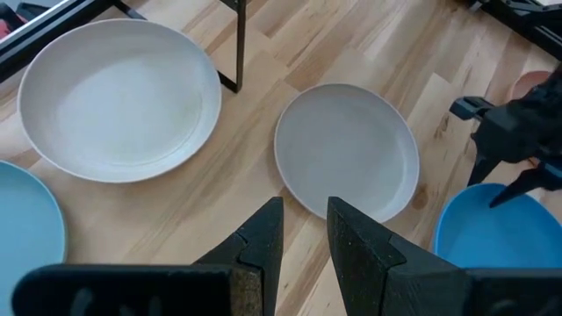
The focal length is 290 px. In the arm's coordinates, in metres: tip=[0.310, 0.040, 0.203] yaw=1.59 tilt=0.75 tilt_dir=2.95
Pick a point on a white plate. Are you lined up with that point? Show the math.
White plate: at (348, 158)
Where the gripper would land, going straight down: (254, 252)
Offset right in the image ≈ 0.115 m
Offset up in the image ≈ 0.116 m
Image right, in the arm's axes = (cos(yaw), sin(yaw)) = (cos(1.59), sin(1.59)) = (-0.019, 1.000)
Image up, in the arm's axes = (-sin(yaw), cos(yaw)) = (-1.000, -0.019)
Move = offset right * image right + offset up * image up = 0.115 * (-0.019, 1.000) + 0.116 * (-1.000, -0.019) = (-0.118, 0.113) m
Target = tip + move = (0.310, 0.040) + (-0.118, 0.113) = (0.192, 0.153) m
Distance to move = sqrt((-0.118)^2 + 0.113^2) = 0.163 m
Lined up (within 0.02 m)? 0.163 >= 0.02, so no
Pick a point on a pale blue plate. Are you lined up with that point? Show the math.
Pale blue plate: at (32, 222)
Where the gripper would land, going straight down: (254, 252)
Offset right in the image ≈ -0.215 m
Offset up in the image ≈ 0.023 m
Image right, in the arm's axes = (cos(yaw), sin(yaw)) = (cos(1.59), sin(1.59)) = (-0.019, 1.000)
Image up, in the arm's axes = (-sin(yaw), cos(yaw)) = (-1.000, -0.019)
Move = offset right * image right + offset up * image up = -0.215 * (-0.019, 1.000) + 0.023 * (-1.000, -0.019) = (-0.019, -0.215) m
Target = tip + move = (0.310, 0.040) + (-0.019, -0.215) = (0.291, -0.175) m
Distance to move = sqrt((-0.019)^2 + (-0.215)^2) = 0.216 m
Lined up (within 0.02 m)? 0.216 >= 0.02, so no
